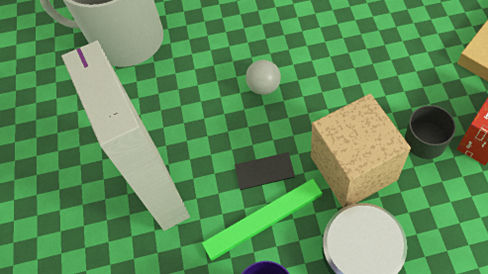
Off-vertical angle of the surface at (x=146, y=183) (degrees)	0 degrees
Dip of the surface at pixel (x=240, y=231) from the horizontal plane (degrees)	0 degrees
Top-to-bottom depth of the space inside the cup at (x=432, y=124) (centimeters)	4 centimetres
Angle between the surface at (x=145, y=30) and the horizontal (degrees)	89 degrees
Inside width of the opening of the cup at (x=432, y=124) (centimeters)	5 centimetres
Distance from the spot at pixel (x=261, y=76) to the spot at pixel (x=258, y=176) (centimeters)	12 centimetres
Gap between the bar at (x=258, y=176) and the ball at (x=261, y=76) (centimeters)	8 centimetres
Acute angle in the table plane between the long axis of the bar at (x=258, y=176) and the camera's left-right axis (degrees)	11 degrees
